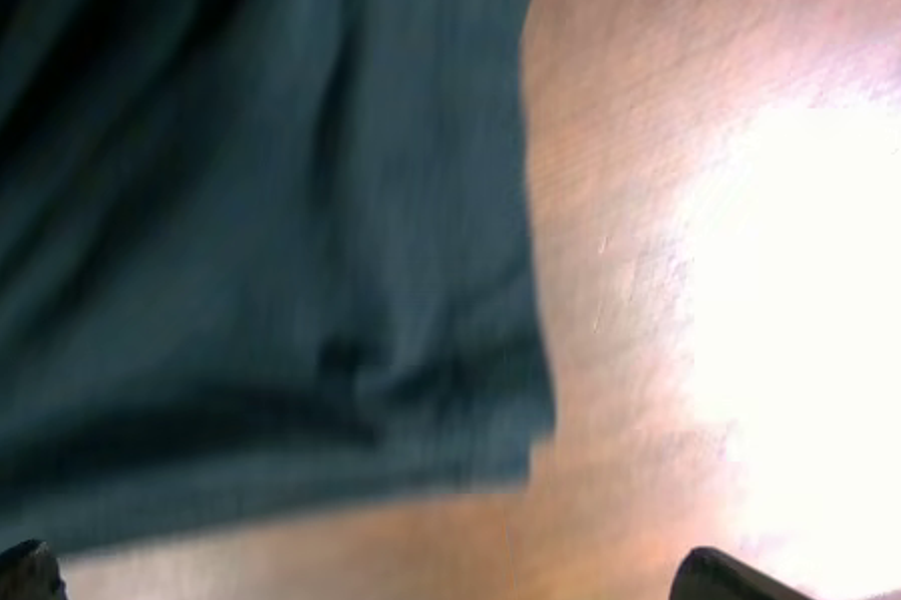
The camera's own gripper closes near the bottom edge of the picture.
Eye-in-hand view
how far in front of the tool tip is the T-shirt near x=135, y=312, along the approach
112 mm
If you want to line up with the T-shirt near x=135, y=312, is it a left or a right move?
Left
